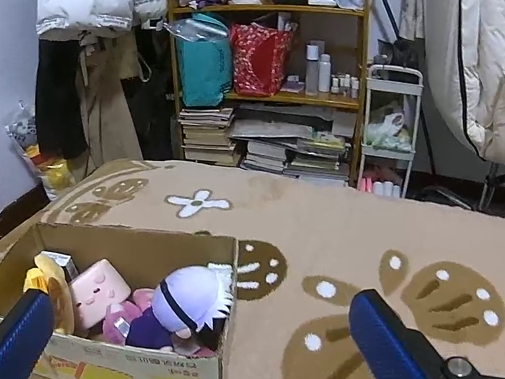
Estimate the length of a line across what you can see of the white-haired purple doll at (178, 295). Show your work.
Physical size ≈ 5.8 cm
Opposite edges: (178, 337), (179, 269)
Size in the image = √((179 - 178)² + (337 - 269)²) = 68 px
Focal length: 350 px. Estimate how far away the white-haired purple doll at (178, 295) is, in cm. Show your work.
Depth = focal length × physical size / size in the image = 350 × 5.8 / 68 = 29.9 cm
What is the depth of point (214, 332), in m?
0.26
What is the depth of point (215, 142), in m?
1.33
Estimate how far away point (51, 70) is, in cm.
110.4
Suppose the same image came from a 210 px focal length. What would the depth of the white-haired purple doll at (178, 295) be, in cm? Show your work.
Depth = focal length × physical size / size in the image = 210 × 5.8 / 68 = 17.9 cm
